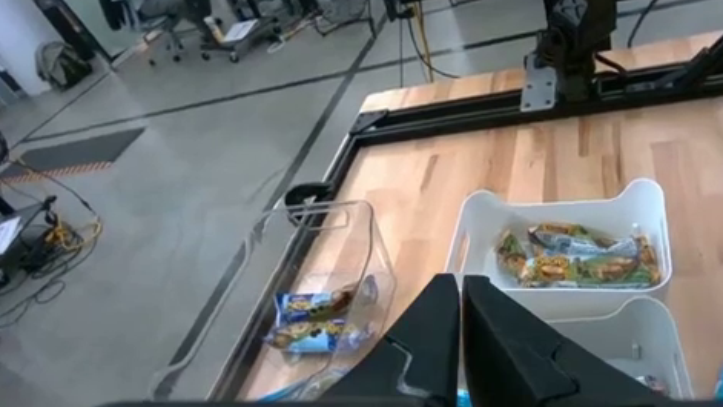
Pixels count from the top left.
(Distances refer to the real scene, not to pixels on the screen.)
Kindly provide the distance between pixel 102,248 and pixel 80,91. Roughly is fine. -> 3.3 m.
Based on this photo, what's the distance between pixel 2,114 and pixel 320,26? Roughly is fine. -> 3.7 m.
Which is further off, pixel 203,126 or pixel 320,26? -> Pixel 320,26.
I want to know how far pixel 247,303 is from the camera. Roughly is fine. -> 0.7 m.
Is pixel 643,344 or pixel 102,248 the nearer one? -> Pixel 643,344.
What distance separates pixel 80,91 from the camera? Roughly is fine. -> 5.4 m.
